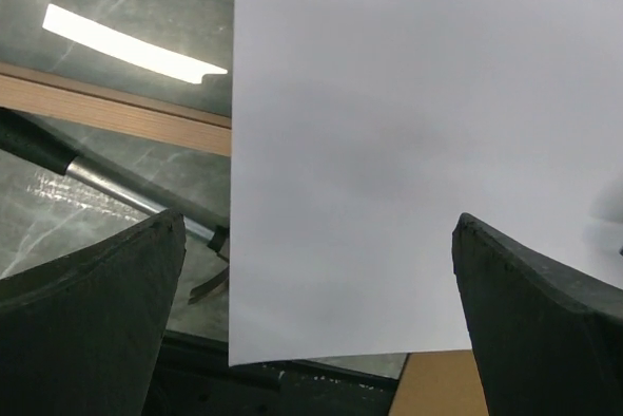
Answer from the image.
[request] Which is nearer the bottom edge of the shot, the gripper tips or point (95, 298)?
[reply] point (95, 298)
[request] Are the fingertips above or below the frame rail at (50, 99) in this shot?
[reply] below
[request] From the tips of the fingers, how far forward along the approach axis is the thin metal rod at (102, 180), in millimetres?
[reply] 72
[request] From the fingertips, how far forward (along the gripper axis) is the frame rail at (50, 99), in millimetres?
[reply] 82
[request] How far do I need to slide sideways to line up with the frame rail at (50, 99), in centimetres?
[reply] left by 13.5
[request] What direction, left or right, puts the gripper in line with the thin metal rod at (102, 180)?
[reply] left
